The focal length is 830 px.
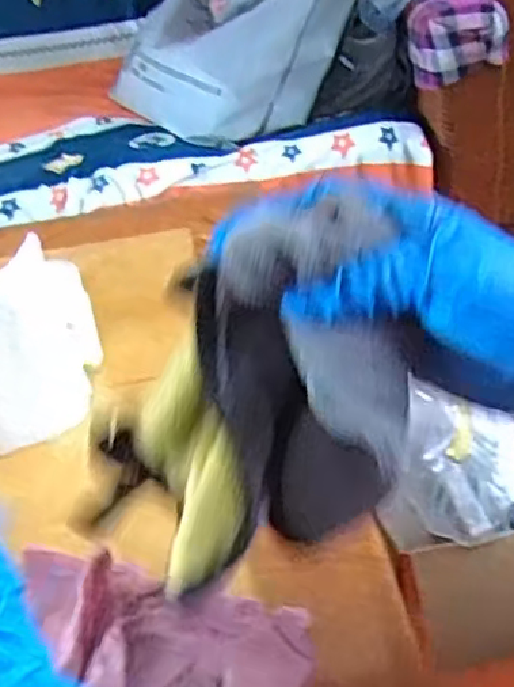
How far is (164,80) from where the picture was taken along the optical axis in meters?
1.273

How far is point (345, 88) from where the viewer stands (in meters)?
1.259

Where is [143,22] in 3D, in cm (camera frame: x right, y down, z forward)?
(-20.6, -57.9, 146.4)

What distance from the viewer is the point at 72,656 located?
37.2 cm

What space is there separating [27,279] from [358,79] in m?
0.867

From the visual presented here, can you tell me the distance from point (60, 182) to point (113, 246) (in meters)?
0.457

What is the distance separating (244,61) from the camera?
1.190 m

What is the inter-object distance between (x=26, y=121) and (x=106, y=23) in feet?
0.754

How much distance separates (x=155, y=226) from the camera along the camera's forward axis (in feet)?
2.698

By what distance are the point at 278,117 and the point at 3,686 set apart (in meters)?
1.123

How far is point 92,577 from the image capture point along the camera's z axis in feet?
1.300

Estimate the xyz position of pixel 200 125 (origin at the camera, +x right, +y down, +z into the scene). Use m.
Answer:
(-0.087, -0.332, 1.250)

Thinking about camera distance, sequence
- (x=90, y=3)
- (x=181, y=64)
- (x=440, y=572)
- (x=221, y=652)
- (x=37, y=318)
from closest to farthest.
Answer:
(x=221, y=652)
(x=37, y=318)
(x=440, y=572)
(x=181, y=64)
(x=90, y=3)

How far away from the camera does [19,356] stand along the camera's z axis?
0.531 meters

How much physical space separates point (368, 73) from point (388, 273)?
1020 millimetres

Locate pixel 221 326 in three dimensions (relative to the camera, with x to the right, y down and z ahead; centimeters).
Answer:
(-1.3, -0.7, 31.8)

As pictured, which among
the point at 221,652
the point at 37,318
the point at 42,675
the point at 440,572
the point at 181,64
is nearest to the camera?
the point at 42,675

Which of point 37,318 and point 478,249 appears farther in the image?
point 37,318

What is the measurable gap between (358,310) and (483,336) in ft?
0.160

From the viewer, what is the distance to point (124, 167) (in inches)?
46.59

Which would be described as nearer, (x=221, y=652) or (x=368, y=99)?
(x=221, y=652)

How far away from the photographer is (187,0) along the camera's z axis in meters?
1.362

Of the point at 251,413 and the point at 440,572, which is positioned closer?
the point at 251,413
